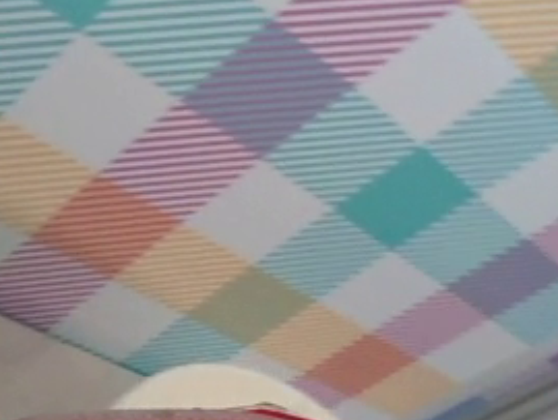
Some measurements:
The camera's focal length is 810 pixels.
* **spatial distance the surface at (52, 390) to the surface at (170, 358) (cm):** 15
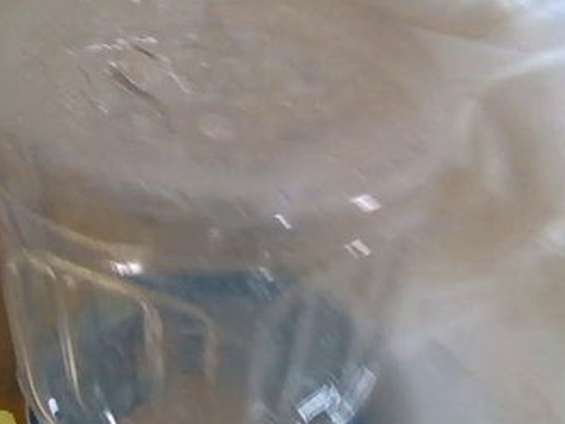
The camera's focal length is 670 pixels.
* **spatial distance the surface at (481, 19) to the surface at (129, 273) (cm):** 6
